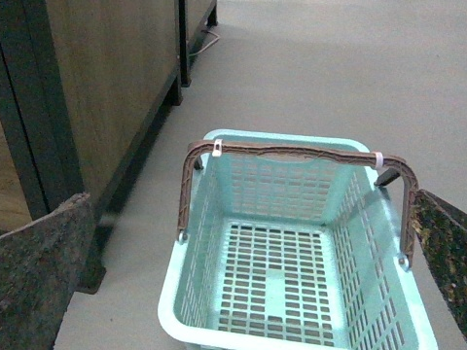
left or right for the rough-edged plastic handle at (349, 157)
Right.
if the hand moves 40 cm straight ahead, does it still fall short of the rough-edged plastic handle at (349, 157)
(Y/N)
N.
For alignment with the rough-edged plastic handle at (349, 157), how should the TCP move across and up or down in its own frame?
Right 15.4 cm, down 19.2 cm.
